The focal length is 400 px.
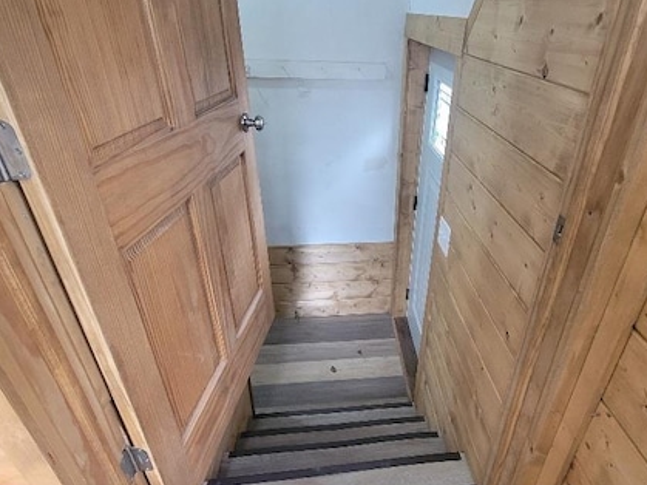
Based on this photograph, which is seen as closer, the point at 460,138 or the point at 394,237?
the point at 460,138

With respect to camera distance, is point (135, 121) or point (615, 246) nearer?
point (615, 246)

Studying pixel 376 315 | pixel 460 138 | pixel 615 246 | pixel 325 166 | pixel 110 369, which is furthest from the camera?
pixel 376 315

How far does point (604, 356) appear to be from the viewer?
0.69 m

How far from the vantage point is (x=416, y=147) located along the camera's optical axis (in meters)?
2.46

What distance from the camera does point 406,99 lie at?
234 centimetres

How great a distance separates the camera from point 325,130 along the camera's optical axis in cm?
253

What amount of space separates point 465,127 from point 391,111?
1205 millimetres

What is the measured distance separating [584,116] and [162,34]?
0.91 meters

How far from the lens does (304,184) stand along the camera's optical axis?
2716 mm

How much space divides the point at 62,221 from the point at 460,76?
4.01 feet

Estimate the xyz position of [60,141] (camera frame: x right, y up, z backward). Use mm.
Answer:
(-402, 161, -701)

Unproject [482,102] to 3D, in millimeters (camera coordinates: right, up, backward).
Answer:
(494, 429, -1152)

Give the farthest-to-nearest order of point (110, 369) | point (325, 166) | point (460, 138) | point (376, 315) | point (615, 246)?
1. point (376, 315)
2. point (325, 166)
3. point (460, 138)
4. point (110, 369)
5. point (615, 246)

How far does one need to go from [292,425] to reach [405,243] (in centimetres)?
138

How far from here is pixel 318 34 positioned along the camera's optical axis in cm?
225

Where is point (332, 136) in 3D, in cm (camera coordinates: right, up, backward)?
(9, 68, -255)

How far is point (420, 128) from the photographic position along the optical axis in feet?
7.90

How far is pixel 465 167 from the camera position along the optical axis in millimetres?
1331

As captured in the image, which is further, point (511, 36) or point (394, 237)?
point (394, 237)

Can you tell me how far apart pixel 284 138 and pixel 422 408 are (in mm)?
1810

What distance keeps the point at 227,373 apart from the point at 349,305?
178 cm

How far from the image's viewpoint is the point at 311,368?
111 inches
